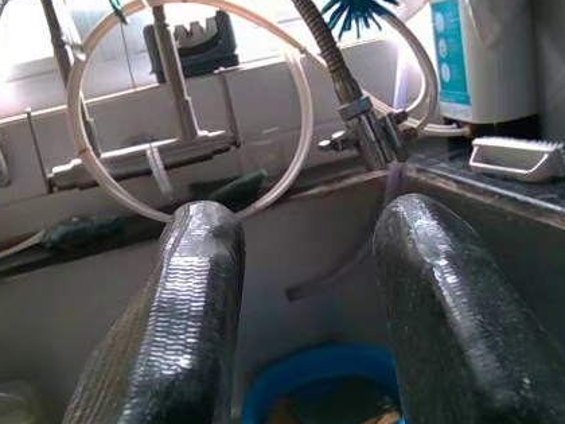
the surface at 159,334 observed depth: 61 millimetres.
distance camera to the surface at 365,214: 558 millimetres.
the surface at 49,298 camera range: 496 millimetres.
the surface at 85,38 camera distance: 494 millimetres.
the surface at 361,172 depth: 558 millimetres.
